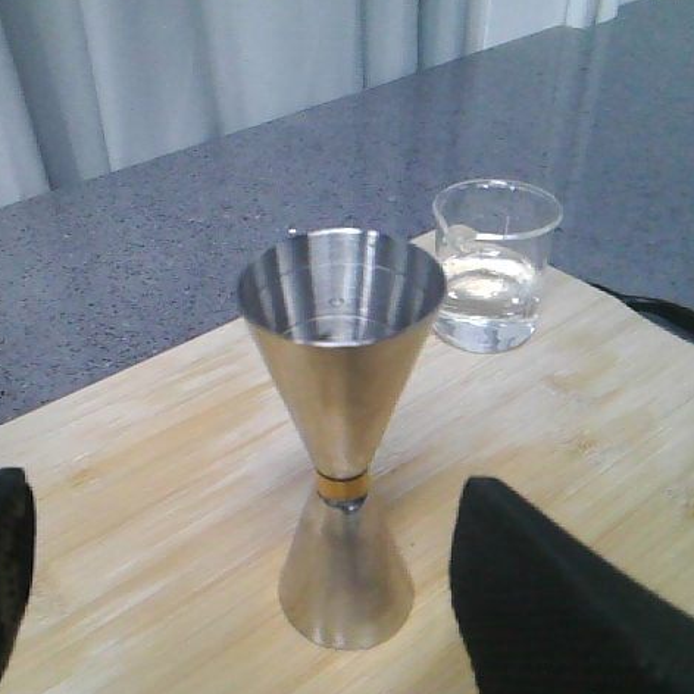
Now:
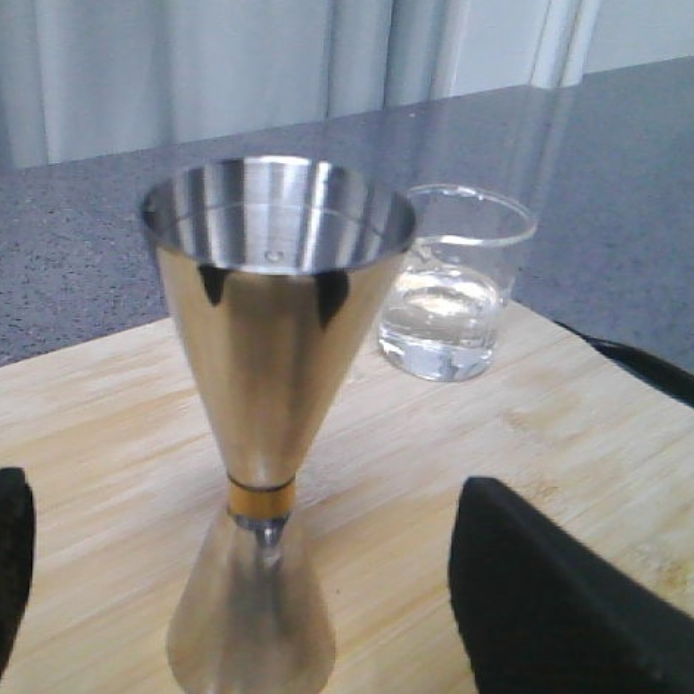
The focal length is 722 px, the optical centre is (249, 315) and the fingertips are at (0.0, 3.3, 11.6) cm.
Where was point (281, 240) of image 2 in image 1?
[342, 290]
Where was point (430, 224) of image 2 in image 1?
[468, 211]
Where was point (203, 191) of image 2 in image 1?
[277, 263]
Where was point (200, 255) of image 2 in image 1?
[279, 313]
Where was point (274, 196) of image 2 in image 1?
[333, 258]
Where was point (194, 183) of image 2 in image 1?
[270, 259]
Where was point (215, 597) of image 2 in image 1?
[314, 558]
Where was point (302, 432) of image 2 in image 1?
[370, 437]
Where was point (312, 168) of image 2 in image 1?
[362, 235]
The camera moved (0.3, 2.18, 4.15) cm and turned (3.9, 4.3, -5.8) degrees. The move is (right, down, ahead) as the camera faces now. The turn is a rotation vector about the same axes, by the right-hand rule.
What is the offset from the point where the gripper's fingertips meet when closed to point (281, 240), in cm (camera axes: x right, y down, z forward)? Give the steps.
Same point in image 1: (342, 290)
Lens distortion: small
Corrected for the turn = (342, 290) rotated by (-3.9, -4.3, 5.8) degrees = (287, 346)
Disparity in y = 346 - 240 = 106 px
Pixels from centre = 346 - 315 = 31 px
Depth = (focal length · move down - pixels from centre · move ahead) / disparity = (722 · 2.18 - 31 · 4.15) / 106 = (1573.96 - 128.65) / 106 = 1445.31 / 106 = 13.6 cm
Right of the camera = (x - centre x) · depth / focal length = (281 - 249) · 13.6 / 722 = 0.6 cm
Down from the camera = (y - centre y) · depth / focal length = (240 - 315) · 13.6 / 722 = -1.4 cm
From the fingertips = (right, down, depth) - fingertips = (0.6, -1.4, 13.6) - (0.0, 3.3, 11.6) = (0.6, -4.7, 2.0) cm
Between the fingers? no
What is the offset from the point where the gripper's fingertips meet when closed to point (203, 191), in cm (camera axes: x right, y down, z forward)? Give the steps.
Same point in image 1: (277, 263)
Lens distortion: small
Corrected for the turn = (277, 263) rotated by (-3.9, -4.3, 5.8) degrees = (225, 313)
Disparity in y = 313 - 191 = 122 px
Pixels from centre = 313 - 315 = -2 px
Depth = (focal length · move down - pixels from centre · move ahead) / disparity = (722 · 2.18 - (-2) · 4.15) / 122 = (1573.96 - (-8.3)) / 122 = 1582.26 / 122 = 13.0 cm
Right of the camera = (x - centre x) · depth / focal length = (203 - 249) · 13.0 / 722 = -0.8 cm
Down from the camera = (y - centre y) · depth / focal length = (191 - 315) · 13.0 / 722 = -2.2 cm
From the fingertips = (right, down, depth) - fingertips = (-0.8, -2.2, 13.0) - (0.0, 3.3, 11.6) = (-0.8, -5.5, 1.4) cm
Between the fingers? no
